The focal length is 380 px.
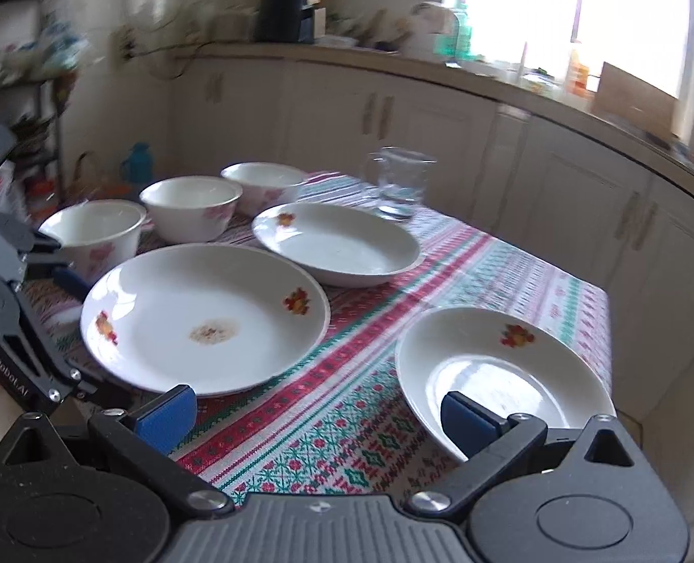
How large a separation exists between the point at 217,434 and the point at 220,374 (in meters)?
0.045

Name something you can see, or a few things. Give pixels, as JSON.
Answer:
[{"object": "window", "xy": [582, 10]}]

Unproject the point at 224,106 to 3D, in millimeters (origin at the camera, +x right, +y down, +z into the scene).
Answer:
(-527, -779, 1485)

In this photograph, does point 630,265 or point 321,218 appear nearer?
point 321,218

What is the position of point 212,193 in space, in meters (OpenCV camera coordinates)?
(-0.160, -0.108, 0.427)

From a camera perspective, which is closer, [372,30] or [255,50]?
[255,50]

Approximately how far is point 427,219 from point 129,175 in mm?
1510

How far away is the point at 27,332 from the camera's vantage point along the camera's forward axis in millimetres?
145

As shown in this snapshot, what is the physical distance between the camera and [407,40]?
1400mm

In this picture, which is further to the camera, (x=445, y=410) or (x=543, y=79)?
(x=543, y=79)

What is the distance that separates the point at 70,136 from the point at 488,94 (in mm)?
1684

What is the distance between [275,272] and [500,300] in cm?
25.3

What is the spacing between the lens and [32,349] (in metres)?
0.145

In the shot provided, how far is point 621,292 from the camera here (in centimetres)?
85.6

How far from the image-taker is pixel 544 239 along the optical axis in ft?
3.161

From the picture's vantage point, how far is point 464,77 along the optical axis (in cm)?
90.0

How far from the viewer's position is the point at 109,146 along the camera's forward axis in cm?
148.6

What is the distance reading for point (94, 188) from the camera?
51.04 inches
